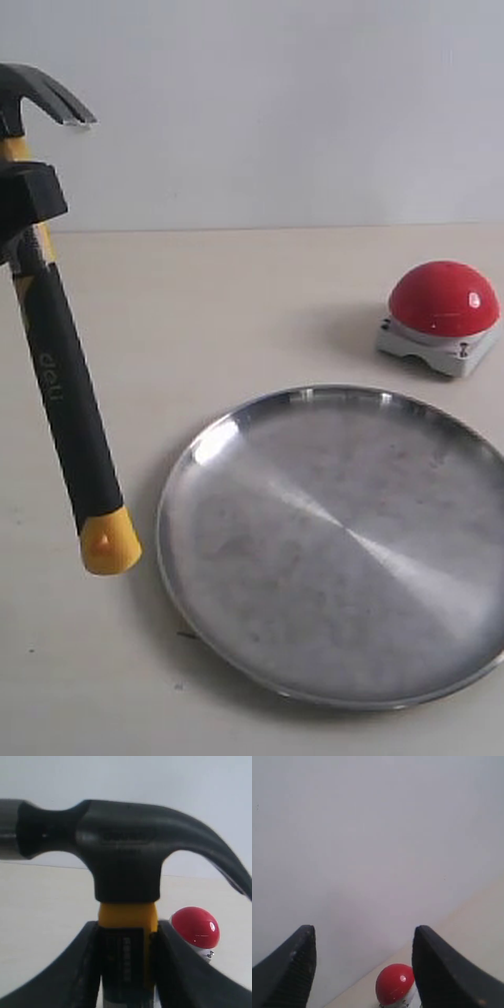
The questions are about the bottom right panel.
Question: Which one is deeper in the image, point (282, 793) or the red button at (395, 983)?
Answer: point (282, 793)

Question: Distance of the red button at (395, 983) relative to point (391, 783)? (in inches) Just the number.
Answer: 16.3

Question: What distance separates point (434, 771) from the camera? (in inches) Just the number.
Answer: 22.5

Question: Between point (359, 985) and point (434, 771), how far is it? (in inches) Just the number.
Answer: 22.5

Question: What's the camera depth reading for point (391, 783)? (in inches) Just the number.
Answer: 22.6

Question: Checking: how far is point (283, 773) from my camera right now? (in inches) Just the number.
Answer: 21.6

